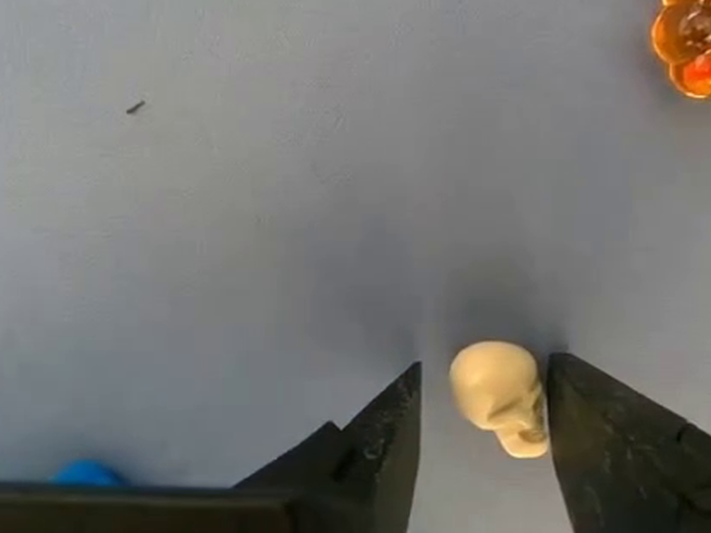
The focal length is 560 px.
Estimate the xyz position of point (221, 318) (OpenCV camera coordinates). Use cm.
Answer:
(-2.7, 1.1, 11.6)

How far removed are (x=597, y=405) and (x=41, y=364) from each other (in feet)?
0.376

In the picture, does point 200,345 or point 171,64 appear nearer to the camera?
point 171,64

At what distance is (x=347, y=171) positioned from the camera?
100mm

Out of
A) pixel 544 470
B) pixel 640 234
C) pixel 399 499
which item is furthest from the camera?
pixel 544 470

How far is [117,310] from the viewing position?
119 millimetres

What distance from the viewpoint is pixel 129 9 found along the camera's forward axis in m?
0.096

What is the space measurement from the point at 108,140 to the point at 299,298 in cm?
4.4

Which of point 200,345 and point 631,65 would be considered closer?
point 631,65

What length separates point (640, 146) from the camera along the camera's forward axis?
9.0cm

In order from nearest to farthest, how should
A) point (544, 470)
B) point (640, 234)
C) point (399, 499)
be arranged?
1. point (399, 499)
2. point (640, 234)
3. point (544, 470)

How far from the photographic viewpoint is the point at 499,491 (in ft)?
0.398

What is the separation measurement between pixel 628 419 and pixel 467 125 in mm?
53

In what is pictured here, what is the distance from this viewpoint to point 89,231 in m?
0.113

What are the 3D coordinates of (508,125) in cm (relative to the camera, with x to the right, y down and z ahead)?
(2.6, -2.4, 9.2)

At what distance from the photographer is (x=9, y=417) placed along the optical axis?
134mm

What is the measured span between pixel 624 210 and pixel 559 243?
0.013 meters

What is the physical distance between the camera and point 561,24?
85mm

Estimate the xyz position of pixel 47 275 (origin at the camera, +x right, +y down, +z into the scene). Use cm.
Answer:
(-6.1, 0.2, 11.8)

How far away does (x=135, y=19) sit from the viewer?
0.316ft

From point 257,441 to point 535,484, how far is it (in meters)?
0.063

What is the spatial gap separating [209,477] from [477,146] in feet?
0.318
